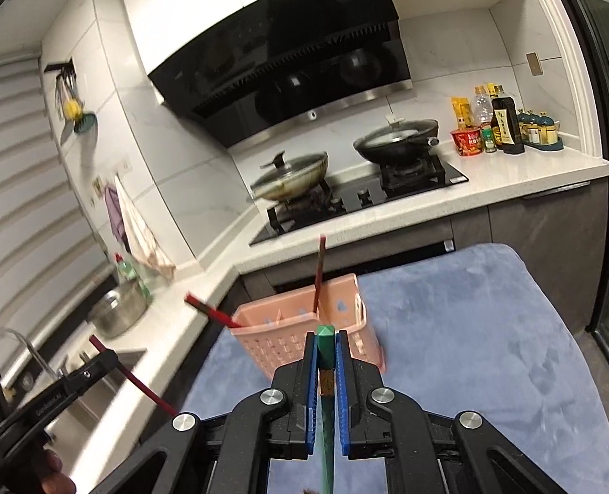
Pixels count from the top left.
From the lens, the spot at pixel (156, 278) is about 102.7 centimeters away.
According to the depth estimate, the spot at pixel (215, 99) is 98.8 centimeters from the camera.
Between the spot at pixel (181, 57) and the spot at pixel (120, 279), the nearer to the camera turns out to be the spot at pixel (181, 57).
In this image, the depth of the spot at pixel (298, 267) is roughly 87.0 centimeters.
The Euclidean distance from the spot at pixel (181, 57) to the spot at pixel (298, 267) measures 87.1 centimeters.
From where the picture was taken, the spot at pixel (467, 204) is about 66.0 centimeters away.
